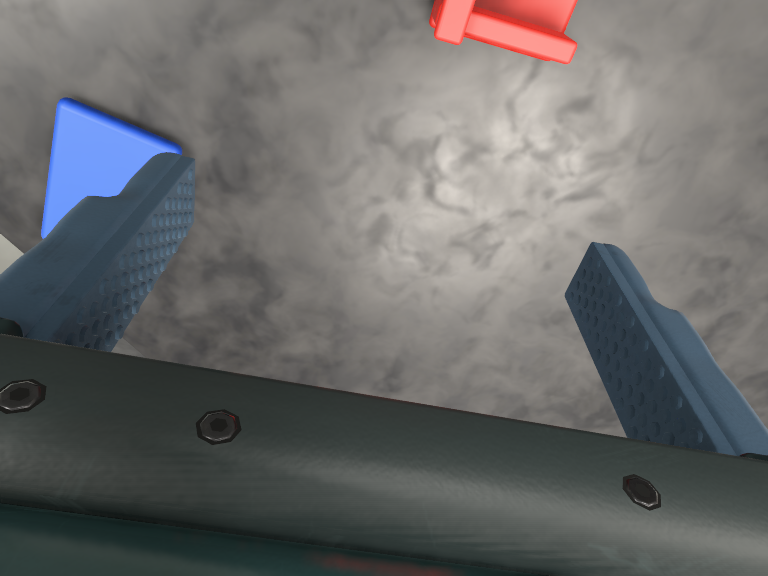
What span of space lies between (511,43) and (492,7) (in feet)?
0.12

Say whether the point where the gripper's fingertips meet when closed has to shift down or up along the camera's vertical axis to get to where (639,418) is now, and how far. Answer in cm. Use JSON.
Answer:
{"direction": "down", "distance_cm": 4.4}

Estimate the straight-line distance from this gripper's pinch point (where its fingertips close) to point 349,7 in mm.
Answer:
268

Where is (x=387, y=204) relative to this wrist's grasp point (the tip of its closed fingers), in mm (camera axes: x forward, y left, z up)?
(287, 0, 53)

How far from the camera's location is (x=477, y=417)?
6.8cm

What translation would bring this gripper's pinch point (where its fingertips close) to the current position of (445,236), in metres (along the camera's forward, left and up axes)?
(0.303, -0.050, 0.028)

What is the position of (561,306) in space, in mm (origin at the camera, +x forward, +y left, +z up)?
(496, -165, -17)

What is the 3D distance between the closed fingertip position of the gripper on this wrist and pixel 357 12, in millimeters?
267

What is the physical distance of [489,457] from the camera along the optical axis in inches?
2.50

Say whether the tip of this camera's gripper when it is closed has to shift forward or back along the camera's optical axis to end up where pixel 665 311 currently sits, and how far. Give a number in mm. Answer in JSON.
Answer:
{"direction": "back", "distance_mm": 25}

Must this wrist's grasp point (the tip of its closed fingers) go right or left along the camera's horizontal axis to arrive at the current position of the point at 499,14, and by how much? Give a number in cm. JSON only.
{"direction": "right", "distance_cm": 7.1}

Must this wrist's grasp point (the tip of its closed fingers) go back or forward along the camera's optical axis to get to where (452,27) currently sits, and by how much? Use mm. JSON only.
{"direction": "forward", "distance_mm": 167}

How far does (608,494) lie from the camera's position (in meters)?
0.06

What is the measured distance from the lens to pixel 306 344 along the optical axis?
1.728ft

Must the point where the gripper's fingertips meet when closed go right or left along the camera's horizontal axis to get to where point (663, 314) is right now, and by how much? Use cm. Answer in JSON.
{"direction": "right", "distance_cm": 6.3}

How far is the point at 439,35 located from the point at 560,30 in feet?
0.30

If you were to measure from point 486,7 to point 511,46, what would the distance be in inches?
1.57

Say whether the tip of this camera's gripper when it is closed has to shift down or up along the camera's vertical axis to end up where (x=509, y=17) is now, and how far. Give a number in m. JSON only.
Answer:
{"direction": "up", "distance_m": 0.158}

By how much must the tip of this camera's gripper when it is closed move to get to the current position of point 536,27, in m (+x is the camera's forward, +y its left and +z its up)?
(0.185, -0.093, 0.148)

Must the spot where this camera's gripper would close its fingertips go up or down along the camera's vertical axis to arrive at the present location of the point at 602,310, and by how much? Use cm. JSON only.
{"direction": "down", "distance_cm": 2.2}
